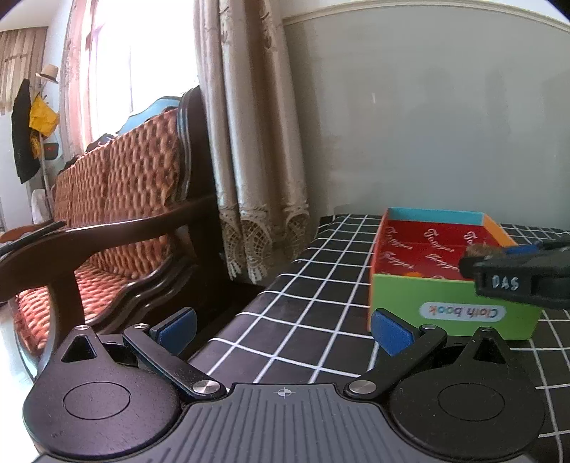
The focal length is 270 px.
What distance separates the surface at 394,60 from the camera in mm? 444 mm
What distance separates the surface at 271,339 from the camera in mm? 219 mm
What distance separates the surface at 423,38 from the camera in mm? 390 mm
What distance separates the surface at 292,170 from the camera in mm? 582 mm
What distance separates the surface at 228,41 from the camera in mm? 435 mm
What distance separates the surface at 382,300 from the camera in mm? 195 mm
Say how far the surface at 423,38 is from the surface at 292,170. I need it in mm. 447 mm
